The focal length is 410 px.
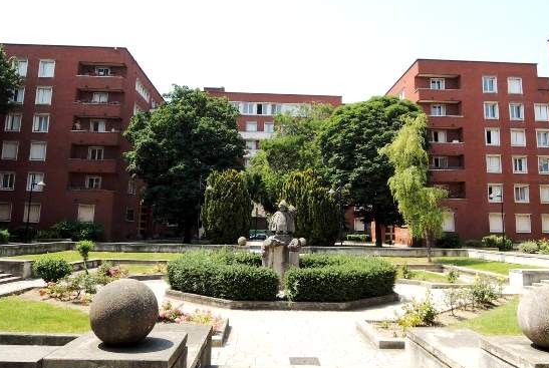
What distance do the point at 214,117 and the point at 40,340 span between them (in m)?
34.2

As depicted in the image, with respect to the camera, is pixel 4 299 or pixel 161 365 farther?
pixel 4 299

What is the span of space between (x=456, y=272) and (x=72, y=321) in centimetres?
1807

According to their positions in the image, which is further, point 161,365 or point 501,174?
point 501,174

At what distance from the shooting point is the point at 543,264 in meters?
21.5

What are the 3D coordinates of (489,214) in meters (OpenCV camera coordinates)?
(20.76, 2.91, 39.24)

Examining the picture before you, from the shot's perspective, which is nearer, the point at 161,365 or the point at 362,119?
the point at 161,365

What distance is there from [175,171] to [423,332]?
29.8 meters

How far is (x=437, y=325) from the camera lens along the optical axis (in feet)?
33.0

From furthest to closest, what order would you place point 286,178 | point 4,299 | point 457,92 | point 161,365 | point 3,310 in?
point 457,92 → point 286,178 → point 4,299 → point 3,310 → point 161,365

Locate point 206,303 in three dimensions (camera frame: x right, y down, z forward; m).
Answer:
(-2.25, 3.95, 13.55)

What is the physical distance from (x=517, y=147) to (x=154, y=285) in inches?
1512

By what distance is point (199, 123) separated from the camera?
121 feet

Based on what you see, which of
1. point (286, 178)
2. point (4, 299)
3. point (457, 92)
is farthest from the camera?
point (457, 92)

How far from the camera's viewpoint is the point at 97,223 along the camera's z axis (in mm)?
36790

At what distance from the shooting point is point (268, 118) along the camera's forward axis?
61308 mm

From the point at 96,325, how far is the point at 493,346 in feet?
16.6

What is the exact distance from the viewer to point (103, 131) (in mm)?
39129

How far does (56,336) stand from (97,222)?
110 feet

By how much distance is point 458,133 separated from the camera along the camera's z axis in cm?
4144

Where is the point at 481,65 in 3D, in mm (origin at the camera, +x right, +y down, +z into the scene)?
(20905, -11971, 41192)

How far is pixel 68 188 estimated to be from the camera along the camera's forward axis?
1516 inches

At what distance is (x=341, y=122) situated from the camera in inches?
1501
